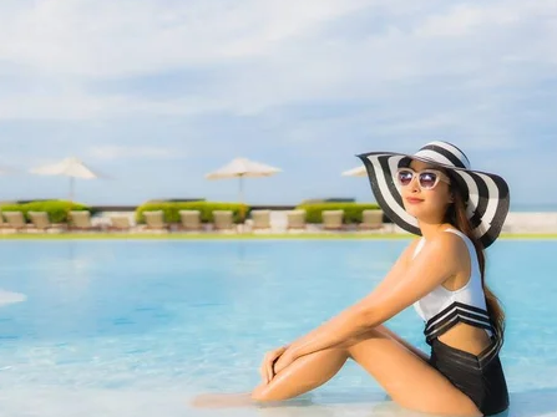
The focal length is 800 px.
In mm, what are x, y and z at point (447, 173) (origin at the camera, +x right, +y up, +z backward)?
(787, 162, -3730)

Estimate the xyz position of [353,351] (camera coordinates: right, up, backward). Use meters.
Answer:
(0.36, -0.69, -3.85)

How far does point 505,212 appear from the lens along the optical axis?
3778 mm

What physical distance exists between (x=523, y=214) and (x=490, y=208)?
21283mm

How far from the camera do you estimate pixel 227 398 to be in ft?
14.6

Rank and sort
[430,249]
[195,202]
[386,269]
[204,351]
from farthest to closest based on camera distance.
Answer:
[195,202], [386,269], [204,351], [430,249]

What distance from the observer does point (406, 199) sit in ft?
12.3

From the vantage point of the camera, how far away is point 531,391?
5.24 metres

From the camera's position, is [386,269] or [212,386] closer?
[212,386]

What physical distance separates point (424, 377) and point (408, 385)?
0.31 feet

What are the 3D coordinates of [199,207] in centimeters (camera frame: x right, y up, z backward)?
(-248, 4, -2526)

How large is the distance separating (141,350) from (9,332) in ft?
5.53

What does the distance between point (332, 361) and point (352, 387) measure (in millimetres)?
1847

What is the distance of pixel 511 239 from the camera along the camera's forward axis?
21650 millimetres

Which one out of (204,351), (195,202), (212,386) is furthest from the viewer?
(195,202)

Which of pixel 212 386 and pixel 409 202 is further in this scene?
pixel 212 386

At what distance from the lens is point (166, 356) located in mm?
6830

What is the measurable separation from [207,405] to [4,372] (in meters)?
2.38

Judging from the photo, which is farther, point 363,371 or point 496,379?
point 363,371

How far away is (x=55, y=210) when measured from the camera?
24.7m

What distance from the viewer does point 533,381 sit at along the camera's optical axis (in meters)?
5.77

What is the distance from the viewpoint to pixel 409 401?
13.1ft

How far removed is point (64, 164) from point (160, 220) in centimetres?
544
